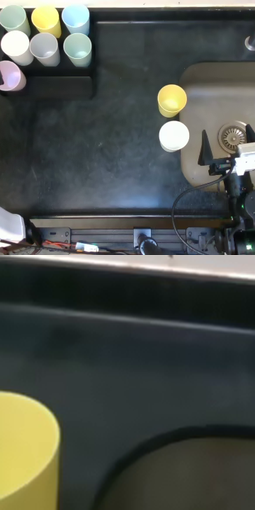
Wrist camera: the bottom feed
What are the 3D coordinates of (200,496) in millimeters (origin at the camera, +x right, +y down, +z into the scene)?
(45, 69, 351)

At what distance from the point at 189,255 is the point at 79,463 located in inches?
8.78

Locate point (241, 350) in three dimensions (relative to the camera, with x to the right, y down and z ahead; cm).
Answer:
(9.4, -2.7, 46.1)

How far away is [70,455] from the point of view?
1.175 feet

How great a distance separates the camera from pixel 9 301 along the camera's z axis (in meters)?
0.534

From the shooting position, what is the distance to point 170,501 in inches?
13.72

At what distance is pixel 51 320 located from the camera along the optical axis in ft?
1.684

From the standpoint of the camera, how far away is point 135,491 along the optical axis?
1.135 feet

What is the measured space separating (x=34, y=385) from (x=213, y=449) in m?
0.140

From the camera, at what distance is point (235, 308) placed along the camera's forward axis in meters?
0.482

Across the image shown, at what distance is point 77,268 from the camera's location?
1.649 feet

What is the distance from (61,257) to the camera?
51.6 centimetres

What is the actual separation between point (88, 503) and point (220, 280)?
0.238m

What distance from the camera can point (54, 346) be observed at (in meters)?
0.474

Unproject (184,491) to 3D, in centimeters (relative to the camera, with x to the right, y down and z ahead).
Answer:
(3.5, 6.5, 35.1)
